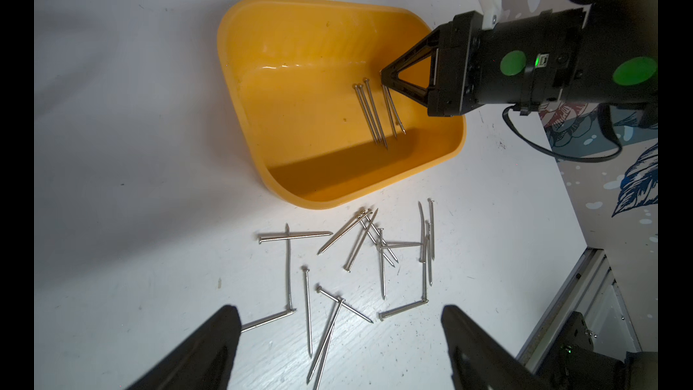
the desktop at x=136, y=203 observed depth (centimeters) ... 16.7
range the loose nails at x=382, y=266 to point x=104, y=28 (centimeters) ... 32.2
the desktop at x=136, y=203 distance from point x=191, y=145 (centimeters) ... 5.8
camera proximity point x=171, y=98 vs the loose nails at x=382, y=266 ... point x=171, y=98
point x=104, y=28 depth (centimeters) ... 17.7
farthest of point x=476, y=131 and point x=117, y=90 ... point x=476, y=131
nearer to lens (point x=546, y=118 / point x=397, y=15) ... point x=397, y=15
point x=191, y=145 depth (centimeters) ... 19.0
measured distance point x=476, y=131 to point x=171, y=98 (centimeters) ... 42.5
